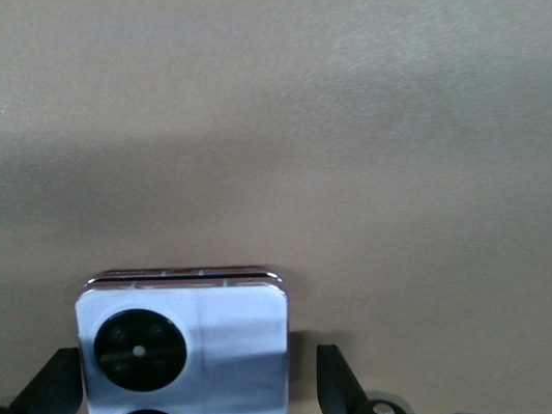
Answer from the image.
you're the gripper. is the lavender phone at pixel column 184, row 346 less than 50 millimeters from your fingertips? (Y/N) Y
